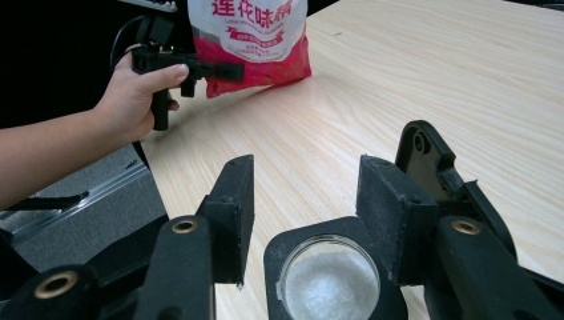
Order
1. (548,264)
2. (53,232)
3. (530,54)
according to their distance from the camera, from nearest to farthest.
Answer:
(548,264)
(530,54)
(53,232)

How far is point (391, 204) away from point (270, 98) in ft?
1.210

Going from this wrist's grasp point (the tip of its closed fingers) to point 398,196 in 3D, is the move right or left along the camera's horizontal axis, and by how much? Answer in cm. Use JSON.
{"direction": "right", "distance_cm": 2.2}

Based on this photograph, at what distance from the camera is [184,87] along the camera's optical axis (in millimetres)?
378

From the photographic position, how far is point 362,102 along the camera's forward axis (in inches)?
14.84

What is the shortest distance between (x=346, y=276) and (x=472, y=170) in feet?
0.639

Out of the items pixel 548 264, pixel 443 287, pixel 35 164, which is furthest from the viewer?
pixel 35 164

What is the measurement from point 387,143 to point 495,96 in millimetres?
140

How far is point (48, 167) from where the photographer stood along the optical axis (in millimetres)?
326

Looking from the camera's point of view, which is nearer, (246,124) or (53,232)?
(246,124)

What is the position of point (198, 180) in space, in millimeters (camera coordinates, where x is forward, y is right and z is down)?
(355, -101, 24)

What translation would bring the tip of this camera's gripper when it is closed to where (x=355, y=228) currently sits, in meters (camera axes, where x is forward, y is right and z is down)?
(0.068, 0.038, 0.034)

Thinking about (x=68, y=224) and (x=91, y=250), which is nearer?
(x=91, y=250)

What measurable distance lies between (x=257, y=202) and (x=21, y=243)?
1.435 m

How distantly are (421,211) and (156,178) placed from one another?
1.195 ft

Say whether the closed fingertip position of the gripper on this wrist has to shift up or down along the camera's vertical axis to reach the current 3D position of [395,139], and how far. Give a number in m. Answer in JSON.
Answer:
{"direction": "up", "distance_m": 0.032}

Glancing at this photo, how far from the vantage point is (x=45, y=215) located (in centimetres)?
129.0

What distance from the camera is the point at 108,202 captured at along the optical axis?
1264mm

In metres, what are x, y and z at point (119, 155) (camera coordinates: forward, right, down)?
(1.458, -0.822, -0.028)

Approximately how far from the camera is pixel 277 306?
6.36 inches

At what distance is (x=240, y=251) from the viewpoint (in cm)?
7.7

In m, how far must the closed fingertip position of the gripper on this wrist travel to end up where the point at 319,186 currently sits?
0.199

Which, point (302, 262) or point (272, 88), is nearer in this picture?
point (302, 262)

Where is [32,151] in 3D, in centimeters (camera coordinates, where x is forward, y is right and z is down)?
(31.4, -27.3, -1.0)

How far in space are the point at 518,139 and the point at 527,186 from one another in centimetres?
5.9

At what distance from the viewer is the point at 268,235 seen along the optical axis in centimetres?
28.4

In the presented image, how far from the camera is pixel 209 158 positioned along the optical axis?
1.233 ft
